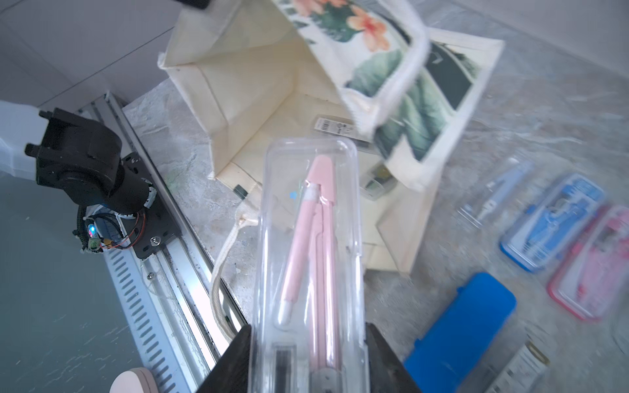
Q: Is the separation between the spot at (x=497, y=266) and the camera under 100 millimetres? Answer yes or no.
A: no
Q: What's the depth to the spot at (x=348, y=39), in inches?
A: 6.0 inches
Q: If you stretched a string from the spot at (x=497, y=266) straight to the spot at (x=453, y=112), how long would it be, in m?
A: 0.226 metres
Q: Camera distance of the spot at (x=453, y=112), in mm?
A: 177 millimetres
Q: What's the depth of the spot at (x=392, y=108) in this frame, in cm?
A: 14.6 centimetres
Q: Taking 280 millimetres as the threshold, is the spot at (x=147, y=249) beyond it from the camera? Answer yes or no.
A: yes
